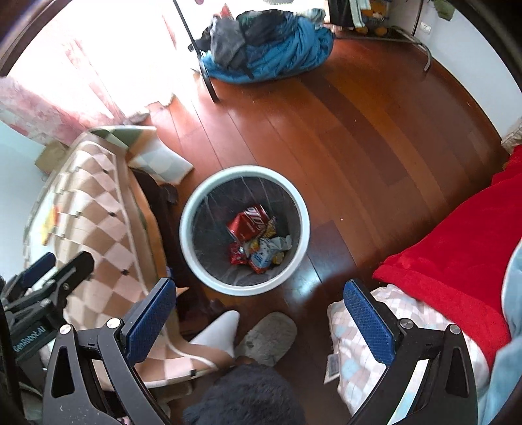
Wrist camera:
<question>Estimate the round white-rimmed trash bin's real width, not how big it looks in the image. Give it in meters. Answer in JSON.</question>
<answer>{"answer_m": 0.249}</answer>
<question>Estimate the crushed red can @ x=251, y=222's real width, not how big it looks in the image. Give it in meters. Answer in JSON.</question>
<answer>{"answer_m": 0.104}</answer>
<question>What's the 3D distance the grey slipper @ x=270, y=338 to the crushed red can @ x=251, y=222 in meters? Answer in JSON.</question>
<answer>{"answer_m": 0.331}</answer>
